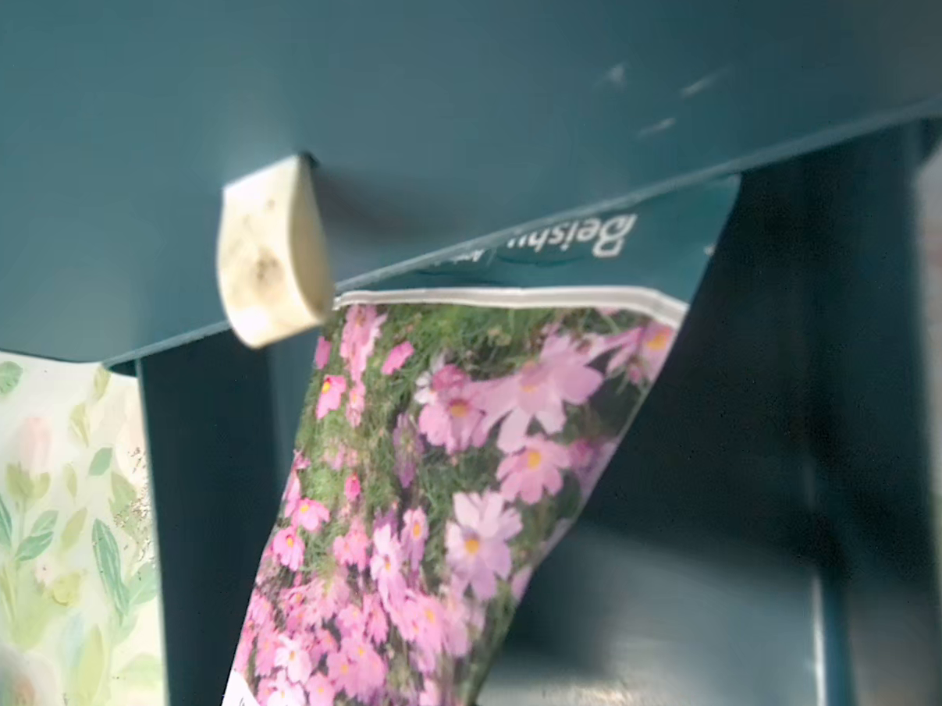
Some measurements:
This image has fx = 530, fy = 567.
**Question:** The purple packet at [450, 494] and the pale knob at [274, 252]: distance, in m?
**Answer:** 0.049m

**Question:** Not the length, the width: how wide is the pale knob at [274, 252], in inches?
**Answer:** 0.6in

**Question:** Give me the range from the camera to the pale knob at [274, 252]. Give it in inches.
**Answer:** 2.6in

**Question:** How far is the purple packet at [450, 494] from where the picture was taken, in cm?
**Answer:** 9.6cm

